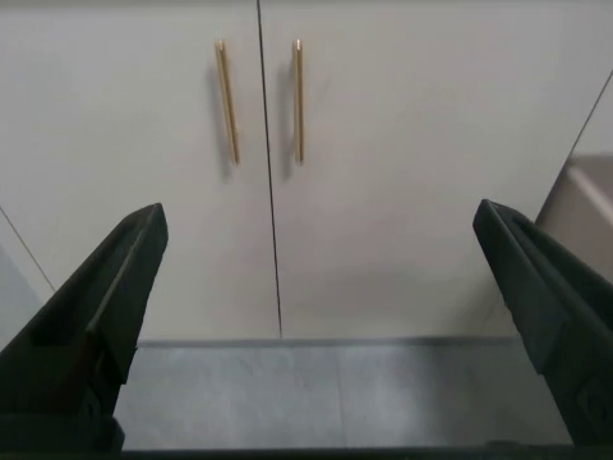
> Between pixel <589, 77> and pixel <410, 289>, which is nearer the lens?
pixel <589, 77>
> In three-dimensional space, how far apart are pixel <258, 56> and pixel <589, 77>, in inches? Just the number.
14.9
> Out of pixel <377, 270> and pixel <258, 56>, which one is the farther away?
pixel <377, 270>
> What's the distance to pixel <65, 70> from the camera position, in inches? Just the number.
17.2
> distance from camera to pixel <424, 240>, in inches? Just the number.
25.9
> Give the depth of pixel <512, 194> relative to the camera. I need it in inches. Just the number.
23.7
